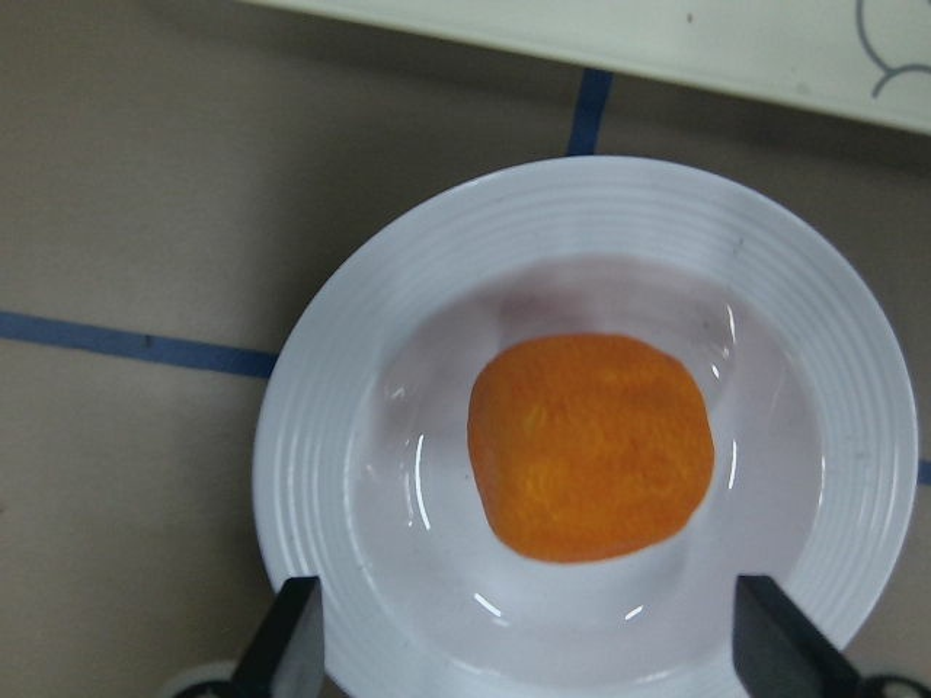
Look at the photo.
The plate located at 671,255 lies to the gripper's right.
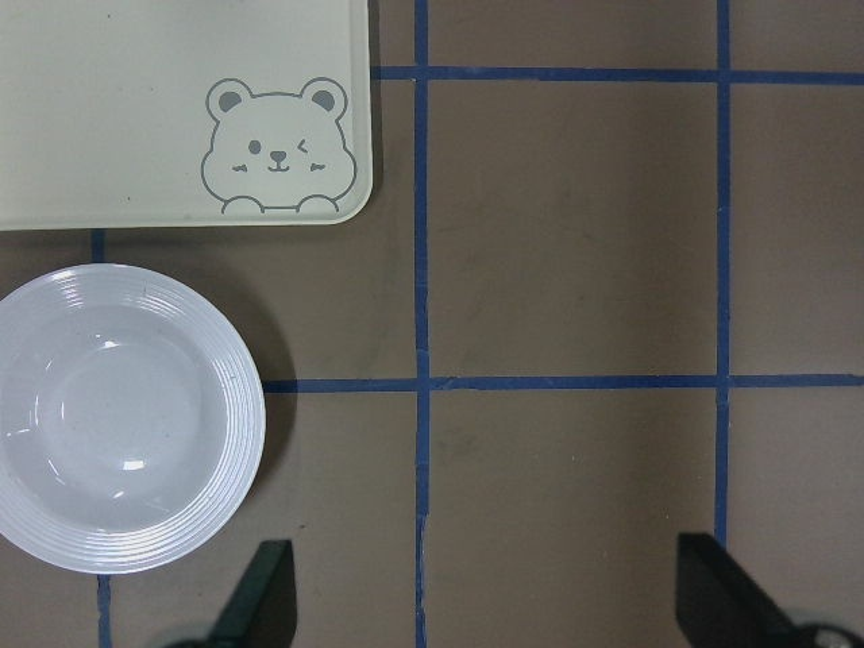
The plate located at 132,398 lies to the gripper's left.
